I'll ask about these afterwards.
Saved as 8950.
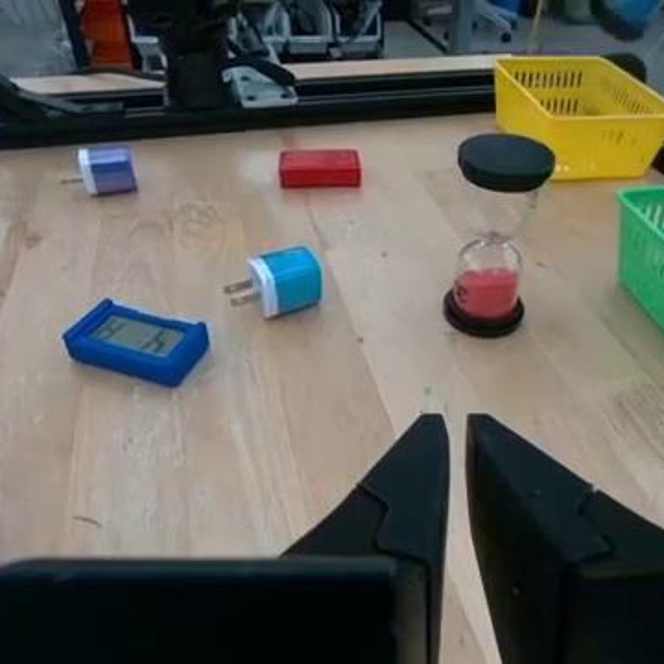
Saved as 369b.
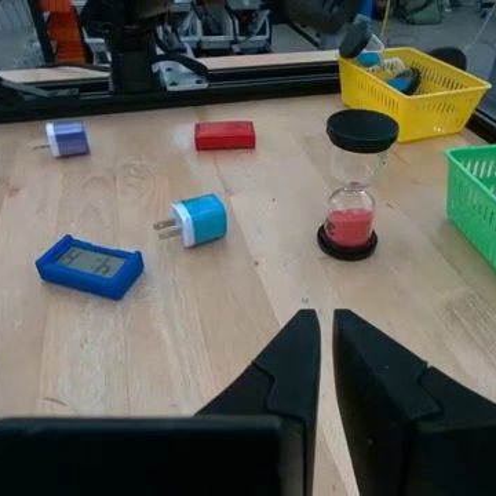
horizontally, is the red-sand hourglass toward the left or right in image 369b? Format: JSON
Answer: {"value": "right"}
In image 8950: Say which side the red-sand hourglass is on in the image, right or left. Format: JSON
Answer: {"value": "right"}
